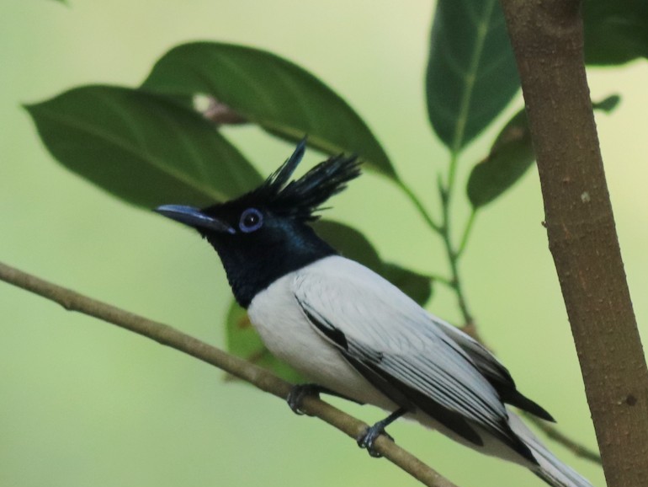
### Taking depth into account, what's the distance between the bird located at 378,336 and the spot at 167,205? I need it in mm. Format: JSON
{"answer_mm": 84}

### depth of the spot at 570,241
I need it in mm. Format: JSON
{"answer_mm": 383}

### Do you think the spot at 560,38 or the green leaf located at 268,97 is closer to the camera? Format: JSON
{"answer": "spot at 560,38"}

### If you measured straight from the spot at 344,334 to the green leaf located at 268,97 with a ruler, what would you get? I need it in mm. Format: JSON
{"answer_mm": 78}

### I want to know how far the spot at 344,334 is from the camera. I need it in mm. Format: JSON
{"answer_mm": 540}

